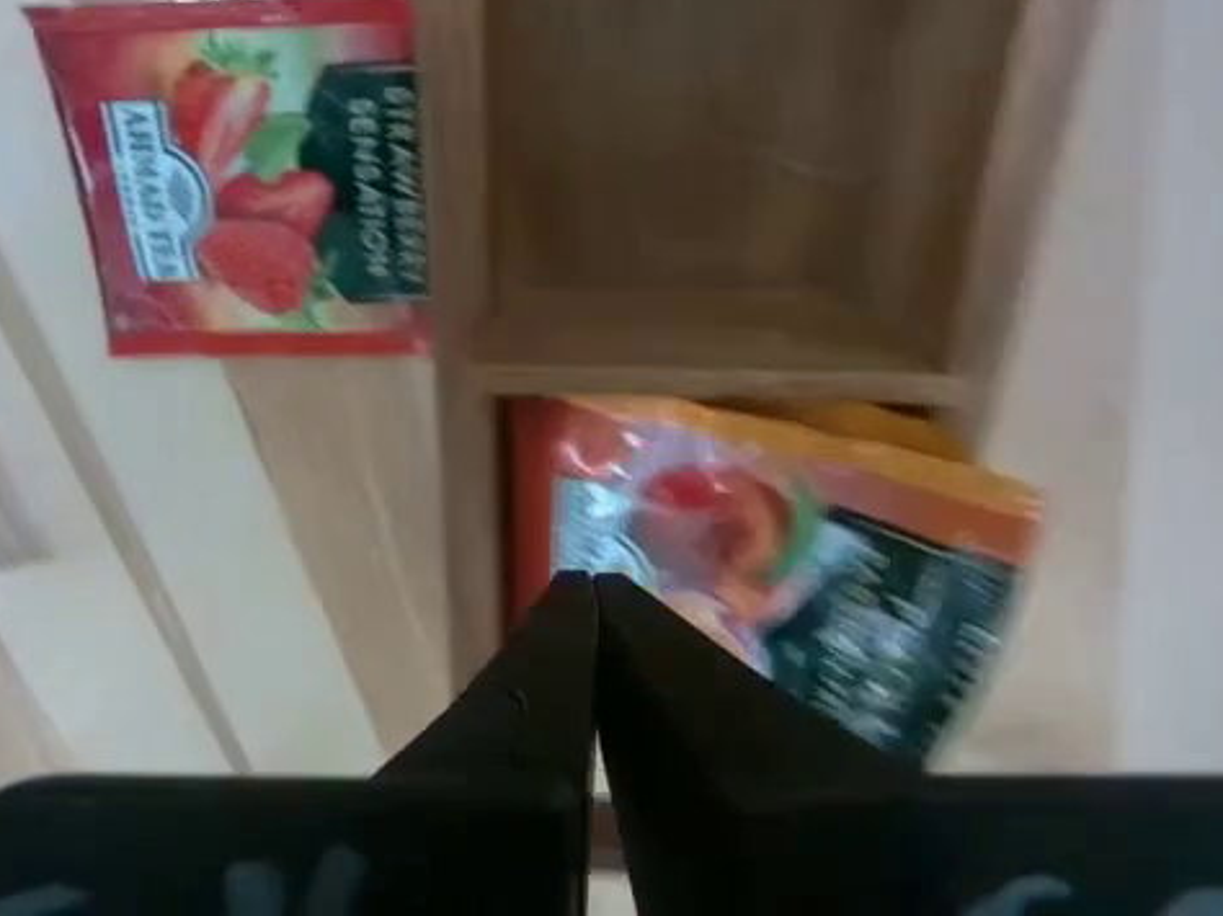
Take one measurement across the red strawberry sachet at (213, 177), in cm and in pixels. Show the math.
Real span ≈ 6.4 cm
Opposite edges: (79, 182), (422, 170)
Span in the image = √((422 - 79)² + (182 - 170)²) = 343 px
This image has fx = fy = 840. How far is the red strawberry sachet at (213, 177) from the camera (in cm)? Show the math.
Depth = focal length · real span / span in the image = 840 · 6.4 / 343 = 15.7 cm
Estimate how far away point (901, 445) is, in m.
0.12
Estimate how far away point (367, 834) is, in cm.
3.6
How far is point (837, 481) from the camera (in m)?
0.12
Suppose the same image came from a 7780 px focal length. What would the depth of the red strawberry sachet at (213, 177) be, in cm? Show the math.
Depth = focal length · real span / span in the image = 7780 · 6.4 / 343 = 145.2 cm
